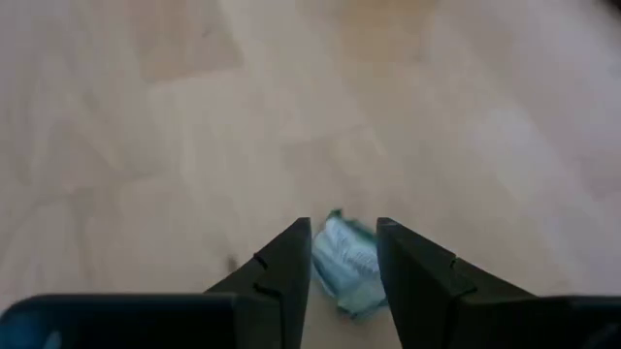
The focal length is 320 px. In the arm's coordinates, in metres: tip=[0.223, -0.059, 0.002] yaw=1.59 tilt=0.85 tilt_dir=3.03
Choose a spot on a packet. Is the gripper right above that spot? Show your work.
Packet: pixel (345, 262)
Going straight down, the gripper lands at: (335, 238)
Error right in the image ≈ 0.004 m
Error up in the image ≈ -0.009 m
Image right, in the arm's axes = (cos(yaw), sin(yaw)) = (cos(1.59), sin(1.59)) = (-0.019, 1.000)
Image up, in the arm's axes = (-sin(yaw), cos(yaw)) = (-1.000, -0.019)
Move = error right * image right + error up * image up = 0.004 * (-0.019, 1.000) + (-0.009) * (-1.000, -0.019) = (0.009, 0.004) m
Goal = tip + move = (0.223, -0.059) + (0.009, 0.004) = (0.232, -0.055) m
Length of the move = sqrt(0.009^2 + 0.004^2) = 0.010 m
Lined up (within 0.02 m)? 0.010 < 0.02, so yes
